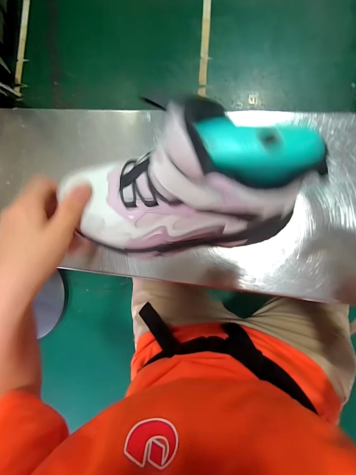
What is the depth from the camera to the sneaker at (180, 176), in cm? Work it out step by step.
Edges: (58, 190), (328, 166)
Actual span across the line of sight ≈ 24.3 cm
Apparent span = √((328 - 58)² + (190 - 166)²) = 271 px
Focal length ≈ 240 px
Depth = focal length × actual span / apparent span = 240 × 24.3 / 271 = 21.5 cm
